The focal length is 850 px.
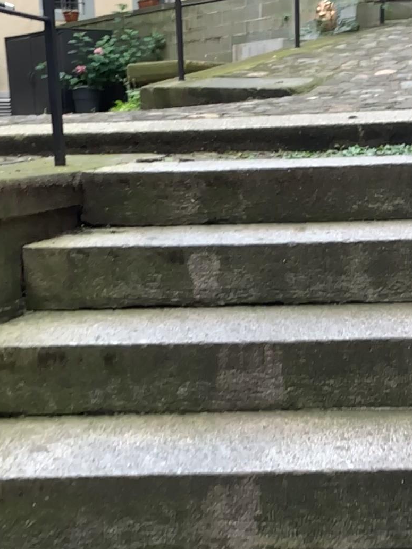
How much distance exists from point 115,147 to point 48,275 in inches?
33.9

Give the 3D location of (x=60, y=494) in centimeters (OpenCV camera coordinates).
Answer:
(-29, 44, 171)

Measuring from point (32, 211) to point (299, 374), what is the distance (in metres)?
0.89

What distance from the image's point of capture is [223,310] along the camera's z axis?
218cm

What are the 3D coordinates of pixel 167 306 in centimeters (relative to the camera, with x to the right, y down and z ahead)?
(-10, 9, 227)

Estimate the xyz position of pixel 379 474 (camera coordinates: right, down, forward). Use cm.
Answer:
(35, 40, 171)

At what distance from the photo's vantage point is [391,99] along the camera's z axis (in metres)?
3.36

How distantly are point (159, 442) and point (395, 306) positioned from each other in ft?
2.39

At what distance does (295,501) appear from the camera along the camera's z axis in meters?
1.71

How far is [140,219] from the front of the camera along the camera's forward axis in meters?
2.52

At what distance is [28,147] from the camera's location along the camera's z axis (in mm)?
3202

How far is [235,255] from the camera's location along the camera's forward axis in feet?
7.59

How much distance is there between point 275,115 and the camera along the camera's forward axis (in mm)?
3190

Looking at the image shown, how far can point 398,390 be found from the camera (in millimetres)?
1977

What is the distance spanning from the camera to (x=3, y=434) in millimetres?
1925
